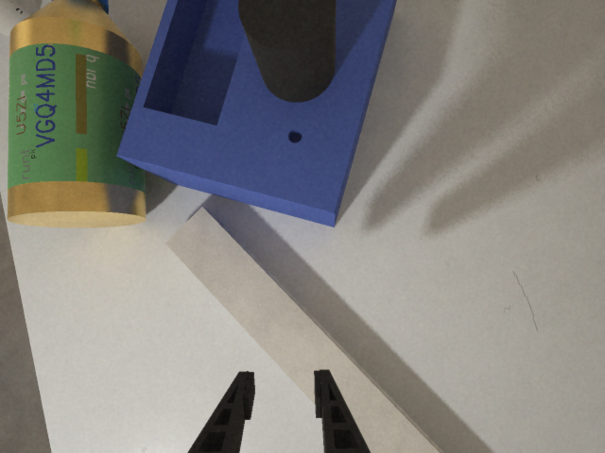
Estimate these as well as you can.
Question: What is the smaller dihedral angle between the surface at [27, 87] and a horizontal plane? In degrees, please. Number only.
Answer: 9

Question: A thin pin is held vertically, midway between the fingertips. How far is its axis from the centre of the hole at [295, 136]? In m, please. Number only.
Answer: 0.112

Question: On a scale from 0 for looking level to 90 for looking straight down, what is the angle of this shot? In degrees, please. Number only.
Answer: 83

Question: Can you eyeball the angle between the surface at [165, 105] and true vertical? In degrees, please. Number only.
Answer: 0

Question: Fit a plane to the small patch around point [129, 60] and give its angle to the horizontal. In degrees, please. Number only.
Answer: 82

